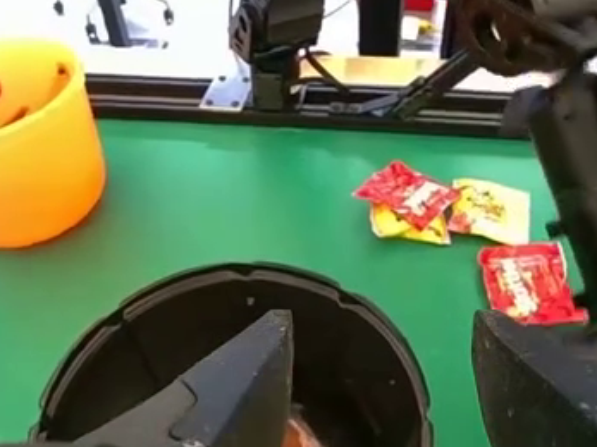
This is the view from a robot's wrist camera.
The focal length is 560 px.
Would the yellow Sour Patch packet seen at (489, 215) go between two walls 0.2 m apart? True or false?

True.

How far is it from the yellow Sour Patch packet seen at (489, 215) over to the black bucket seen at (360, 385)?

Estimated: 0.252 m.

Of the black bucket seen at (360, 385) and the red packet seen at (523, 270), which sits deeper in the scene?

Looks like the red packet.

